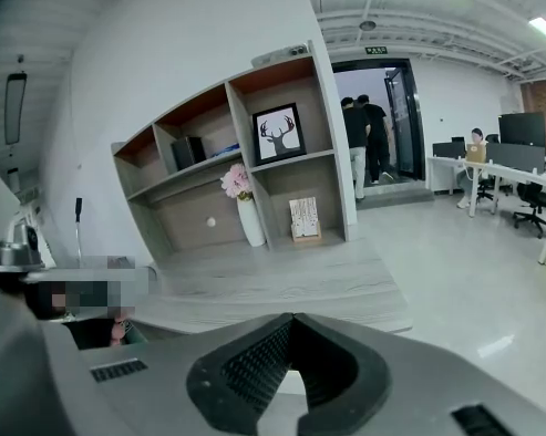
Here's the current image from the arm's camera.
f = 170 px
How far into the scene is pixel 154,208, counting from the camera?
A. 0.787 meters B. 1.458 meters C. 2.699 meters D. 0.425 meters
A
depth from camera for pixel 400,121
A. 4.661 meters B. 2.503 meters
B
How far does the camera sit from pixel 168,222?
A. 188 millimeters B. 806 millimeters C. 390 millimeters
B
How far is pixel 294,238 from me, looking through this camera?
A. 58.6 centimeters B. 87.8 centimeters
A
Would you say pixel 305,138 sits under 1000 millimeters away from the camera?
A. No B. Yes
B
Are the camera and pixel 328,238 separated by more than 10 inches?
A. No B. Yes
B
